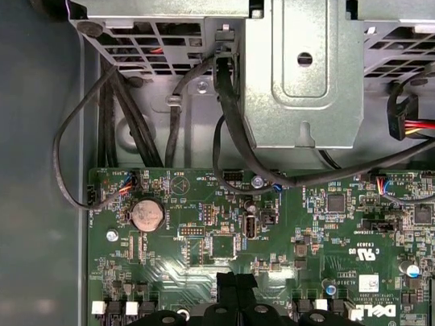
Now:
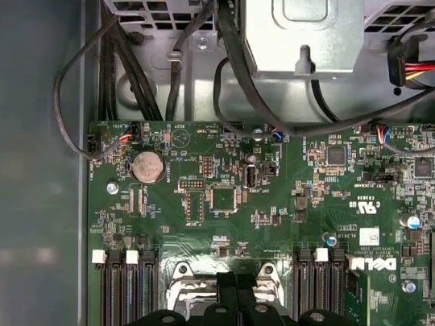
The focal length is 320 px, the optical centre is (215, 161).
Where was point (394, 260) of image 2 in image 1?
[393, 307]
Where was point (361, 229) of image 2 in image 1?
[360, 276]
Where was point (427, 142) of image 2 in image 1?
[426, 188]
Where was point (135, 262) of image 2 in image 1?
[135, 313]
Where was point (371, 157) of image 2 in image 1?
[371, 204]
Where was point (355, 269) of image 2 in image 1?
[354, 320]
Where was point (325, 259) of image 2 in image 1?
[325, 308]
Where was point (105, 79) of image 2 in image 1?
[104, 123]
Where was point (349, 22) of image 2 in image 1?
[348, 99]
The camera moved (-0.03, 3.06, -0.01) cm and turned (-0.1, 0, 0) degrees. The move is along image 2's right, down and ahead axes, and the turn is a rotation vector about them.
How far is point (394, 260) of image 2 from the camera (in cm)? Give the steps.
Match in image 1: (393, 307)
Lens distortion: small
With the camera's turn undone = (393, 307) rotated by (0.1, 0, 0) degrees = (393, 306)
Shift in y = 306 − 260 = 46 px
Pixels from centre = 306 − 161 = 145 px
Depth = (focal length × move down − pixels from centre × move ahead) ÷ shift = (320 × 3.06 − 145 × (-0.01)) ÷ 46 = (979.2 − (-1.45)) ÷ 46 = 980.65 ÷ 46 = 21.3 cm
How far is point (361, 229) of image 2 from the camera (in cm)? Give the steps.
Match in image 1: (360, 276)
Lens distortion: small
With the camera's turn undone = (360, 276) rotated by (0.1, 0, 0) degrees = (360, 275)
Shift in y = 275 − 229 = 46 px
Pixels from centre = 275 − 161 = 114 px
Depth = (focal length × move down − pixels from centre × move ahead) ÷ shift = (320 × 3.06 − 114 × (-0.01)) ÷ 46 = (979.2 − (-1.14)) ÷ 46 = 980.34 ÷ 46 = 21.3 cm
